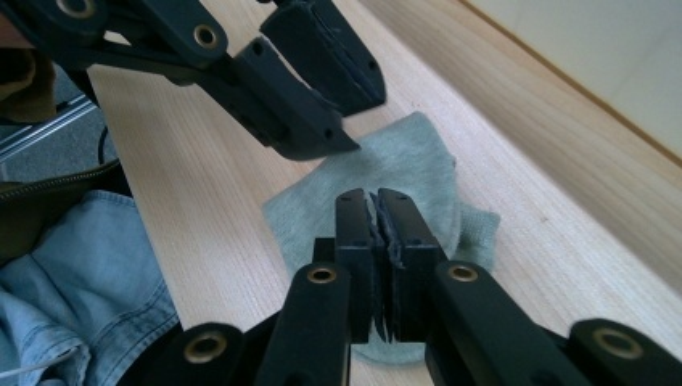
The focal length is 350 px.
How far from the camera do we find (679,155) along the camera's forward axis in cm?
14.3

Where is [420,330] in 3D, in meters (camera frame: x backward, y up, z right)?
(-0.067, -0.026, 0.015)

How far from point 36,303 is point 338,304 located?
0.27 meters

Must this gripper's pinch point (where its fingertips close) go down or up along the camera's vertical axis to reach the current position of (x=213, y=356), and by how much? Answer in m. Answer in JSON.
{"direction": "down", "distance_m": 0.016}

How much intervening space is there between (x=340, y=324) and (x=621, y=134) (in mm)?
173

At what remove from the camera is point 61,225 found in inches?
10.72

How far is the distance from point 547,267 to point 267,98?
0.421ft

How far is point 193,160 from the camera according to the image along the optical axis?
0.20 metres

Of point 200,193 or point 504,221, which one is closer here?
point 504,221

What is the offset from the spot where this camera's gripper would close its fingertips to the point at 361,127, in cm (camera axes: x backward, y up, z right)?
(-7.1, 4.0, 0.2)

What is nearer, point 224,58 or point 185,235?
point 224,58

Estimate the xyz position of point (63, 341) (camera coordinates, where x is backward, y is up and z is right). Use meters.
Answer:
(-0.186, -0.080, -0.148)

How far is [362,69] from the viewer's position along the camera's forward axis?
99mm

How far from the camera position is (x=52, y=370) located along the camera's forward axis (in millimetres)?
187

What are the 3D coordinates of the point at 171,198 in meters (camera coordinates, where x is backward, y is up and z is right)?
(-0.189, -0.003, -0.092)

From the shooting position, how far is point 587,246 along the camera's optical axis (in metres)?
0.14

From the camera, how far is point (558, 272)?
141mm

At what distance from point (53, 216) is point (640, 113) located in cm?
37.4

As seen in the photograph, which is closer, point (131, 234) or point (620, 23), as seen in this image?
point (620, 23)

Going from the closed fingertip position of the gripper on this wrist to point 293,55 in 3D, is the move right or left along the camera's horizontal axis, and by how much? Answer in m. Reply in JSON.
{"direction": "left", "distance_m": 0.022}

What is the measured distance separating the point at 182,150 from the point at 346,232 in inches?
6.36

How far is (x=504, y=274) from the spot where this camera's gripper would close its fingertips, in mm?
72

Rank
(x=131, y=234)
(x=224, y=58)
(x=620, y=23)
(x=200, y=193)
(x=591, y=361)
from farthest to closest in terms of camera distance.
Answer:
(x=131, y=234), (x=200, y=193), (x=620, y=23), (x=224, y=58), (x=591, y=361)

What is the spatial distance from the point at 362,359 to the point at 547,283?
3.16 inches

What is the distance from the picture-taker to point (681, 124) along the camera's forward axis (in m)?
0.14

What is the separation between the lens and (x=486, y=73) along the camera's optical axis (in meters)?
0.18

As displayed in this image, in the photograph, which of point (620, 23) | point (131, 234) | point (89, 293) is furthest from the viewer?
point (131, 234)
